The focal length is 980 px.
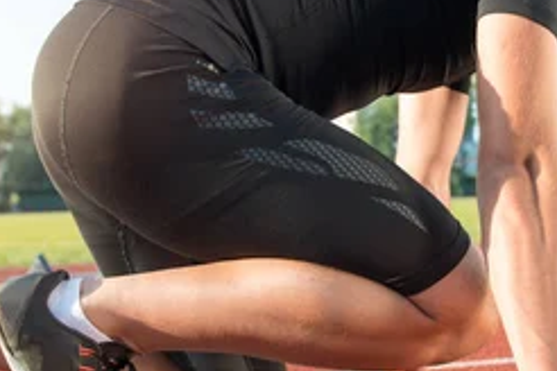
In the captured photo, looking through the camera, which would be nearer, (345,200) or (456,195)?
(345,200)

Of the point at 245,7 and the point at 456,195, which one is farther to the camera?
the point at 456,195

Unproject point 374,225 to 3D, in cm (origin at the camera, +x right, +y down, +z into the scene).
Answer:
(21, 9, 214)

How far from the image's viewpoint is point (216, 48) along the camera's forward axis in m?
2.21

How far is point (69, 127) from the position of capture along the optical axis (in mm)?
2273

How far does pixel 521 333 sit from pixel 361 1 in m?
0.86

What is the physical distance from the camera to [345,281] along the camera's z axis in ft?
7.14

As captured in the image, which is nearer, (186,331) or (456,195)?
(186,331)

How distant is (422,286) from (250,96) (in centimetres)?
57

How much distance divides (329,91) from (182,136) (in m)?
0.43

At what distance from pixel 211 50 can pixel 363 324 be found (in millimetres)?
690

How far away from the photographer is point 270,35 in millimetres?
2293

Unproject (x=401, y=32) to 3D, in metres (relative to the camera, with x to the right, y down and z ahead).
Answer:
(0.29, -0.35, 2.29)

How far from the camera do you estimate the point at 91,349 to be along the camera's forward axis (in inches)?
89.6

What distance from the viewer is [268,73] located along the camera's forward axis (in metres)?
2.35

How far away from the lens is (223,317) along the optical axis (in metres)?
2.21

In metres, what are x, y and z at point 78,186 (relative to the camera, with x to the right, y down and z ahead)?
(-0.47, 0.01, 2.41)

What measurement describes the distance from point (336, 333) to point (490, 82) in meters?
0.67

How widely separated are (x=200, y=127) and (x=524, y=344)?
840mm

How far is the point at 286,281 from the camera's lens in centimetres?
217

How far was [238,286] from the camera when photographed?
221cm
